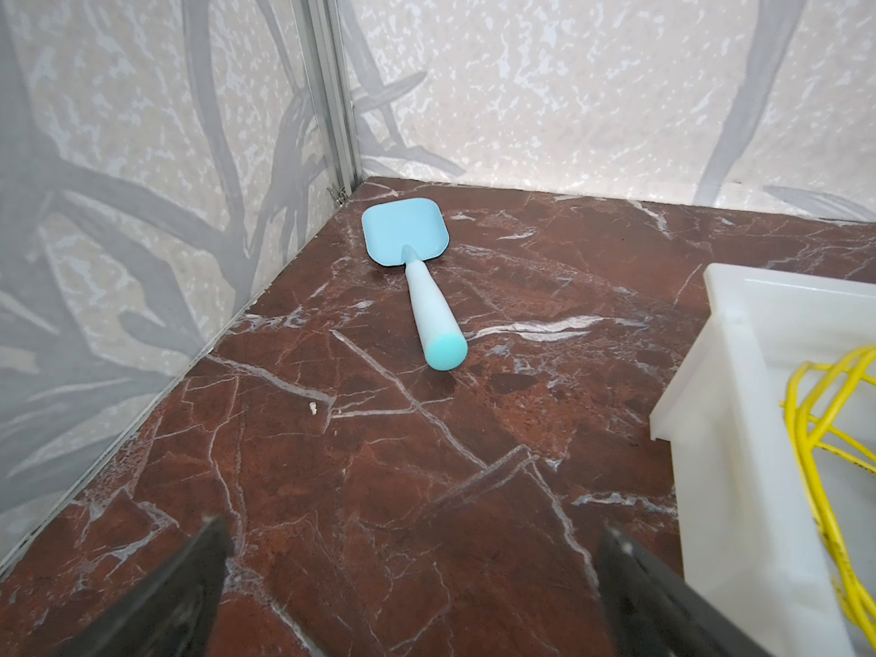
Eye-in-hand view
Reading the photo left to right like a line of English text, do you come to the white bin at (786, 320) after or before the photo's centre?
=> After.
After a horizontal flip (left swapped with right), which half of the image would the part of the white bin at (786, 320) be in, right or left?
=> Left.
